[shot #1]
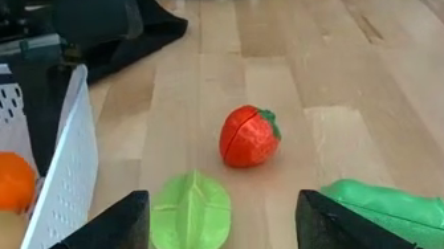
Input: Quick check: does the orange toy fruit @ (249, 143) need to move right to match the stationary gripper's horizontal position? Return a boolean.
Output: false
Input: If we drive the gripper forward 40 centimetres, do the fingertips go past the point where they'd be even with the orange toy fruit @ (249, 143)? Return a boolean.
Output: true
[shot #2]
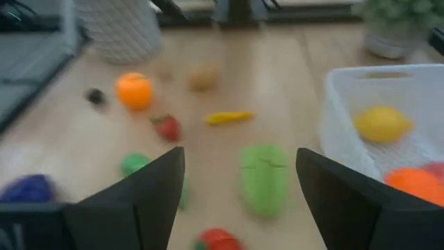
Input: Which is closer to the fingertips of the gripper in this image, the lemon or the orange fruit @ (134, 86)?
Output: the lemon
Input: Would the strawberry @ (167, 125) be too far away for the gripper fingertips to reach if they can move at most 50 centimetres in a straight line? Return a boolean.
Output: false
